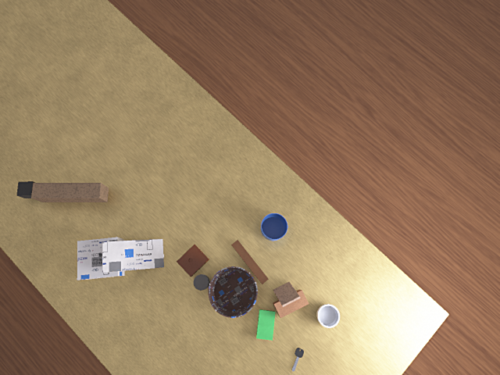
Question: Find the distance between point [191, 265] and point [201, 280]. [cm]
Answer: 4.9

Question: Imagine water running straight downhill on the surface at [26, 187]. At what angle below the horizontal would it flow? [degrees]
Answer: 0

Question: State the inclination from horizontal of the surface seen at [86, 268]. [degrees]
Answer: 0

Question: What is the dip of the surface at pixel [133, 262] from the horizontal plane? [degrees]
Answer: 28

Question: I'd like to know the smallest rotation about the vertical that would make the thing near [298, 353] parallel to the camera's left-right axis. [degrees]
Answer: 67

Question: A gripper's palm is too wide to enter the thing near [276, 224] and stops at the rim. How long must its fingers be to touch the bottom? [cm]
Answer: 4.7

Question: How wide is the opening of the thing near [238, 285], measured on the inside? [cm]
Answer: 10.6

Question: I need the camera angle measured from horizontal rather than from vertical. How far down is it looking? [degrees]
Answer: 76

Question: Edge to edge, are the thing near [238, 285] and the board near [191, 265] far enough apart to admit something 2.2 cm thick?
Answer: yes

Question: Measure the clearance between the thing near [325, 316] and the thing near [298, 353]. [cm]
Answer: 7.3

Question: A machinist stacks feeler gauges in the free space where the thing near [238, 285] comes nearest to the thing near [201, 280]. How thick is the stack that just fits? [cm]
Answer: 0.7

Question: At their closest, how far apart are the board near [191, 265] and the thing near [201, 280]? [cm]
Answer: 0.9

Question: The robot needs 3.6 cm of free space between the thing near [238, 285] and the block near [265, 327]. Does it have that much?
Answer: no

